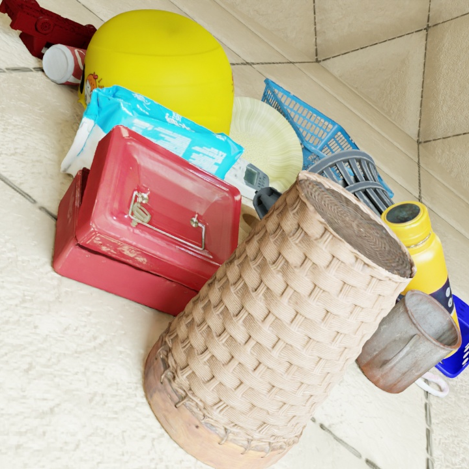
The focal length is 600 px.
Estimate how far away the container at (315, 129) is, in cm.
135.6
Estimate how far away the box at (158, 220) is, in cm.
58.9
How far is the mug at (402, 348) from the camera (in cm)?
73.8
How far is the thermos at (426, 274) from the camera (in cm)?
80.2
